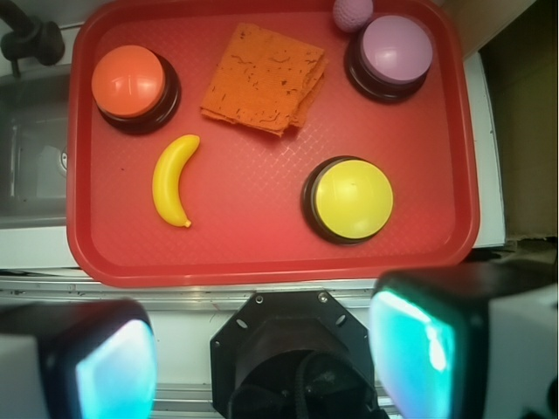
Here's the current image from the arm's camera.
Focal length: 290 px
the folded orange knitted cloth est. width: 101 mm
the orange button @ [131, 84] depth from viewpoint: 264 mm
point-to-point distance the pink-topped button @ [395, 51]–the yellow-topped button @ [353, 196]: 148 mm
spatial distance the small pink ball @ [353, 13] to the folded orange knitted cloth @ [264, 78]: 109 mm
